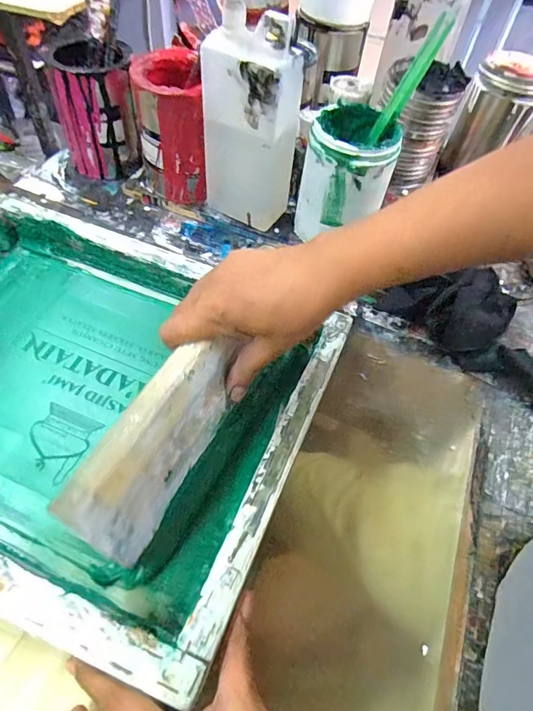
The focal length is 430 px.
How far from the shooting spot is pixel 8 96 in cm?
170.3

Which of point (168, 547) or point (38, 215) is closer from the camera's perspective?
point (168, 547)

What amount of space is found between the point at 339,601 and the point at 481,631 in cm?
26.1

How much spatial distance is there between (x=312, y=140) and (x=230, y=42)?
121 mm

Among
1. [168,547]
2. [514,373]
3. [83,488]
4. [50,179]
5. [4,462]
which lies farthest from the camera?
[50,179]

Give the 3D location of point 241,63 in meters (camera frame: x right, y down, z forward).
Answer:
(-0.025, -0.282, 0.418)

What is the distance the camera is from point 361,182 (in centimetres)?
46.7

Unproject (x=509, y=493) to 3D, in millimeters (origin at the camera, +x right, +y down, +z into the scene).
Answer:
(227, 129, 404)

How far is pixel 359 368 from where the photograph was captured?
0.474 meters

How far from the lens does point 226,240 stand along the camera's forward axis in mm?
571

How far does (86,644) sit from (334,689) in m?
0.351

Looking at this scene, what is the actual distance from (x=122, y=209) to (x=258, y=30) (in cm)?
28.4

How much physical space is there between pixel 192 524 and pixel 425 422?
0.254 meters

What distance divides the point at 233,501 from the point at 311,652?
28.9 cm

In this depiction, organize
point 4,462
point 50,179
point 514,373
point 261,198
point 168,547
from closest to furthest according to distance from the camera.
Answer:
1. point 168,547
2. point 4,462
3. point 514,373
4. point 261,198
5. point 50,179

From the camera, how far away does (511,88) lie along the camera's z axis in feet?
1.894

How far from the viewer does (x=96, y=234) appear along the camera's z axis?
496 millimetres

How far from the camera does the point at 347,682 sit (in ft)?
1.636

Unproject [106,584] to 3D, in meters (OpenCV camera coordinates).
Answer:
(-0.120, 0.171, 0.324)

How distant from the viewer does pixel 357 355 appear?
48.2cm

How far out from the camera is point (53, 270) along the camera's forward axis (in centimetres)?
51.1

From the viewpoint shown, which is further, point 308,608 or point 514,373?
point 308,608

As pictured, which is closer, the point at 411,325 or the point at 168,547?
the point at 168,547
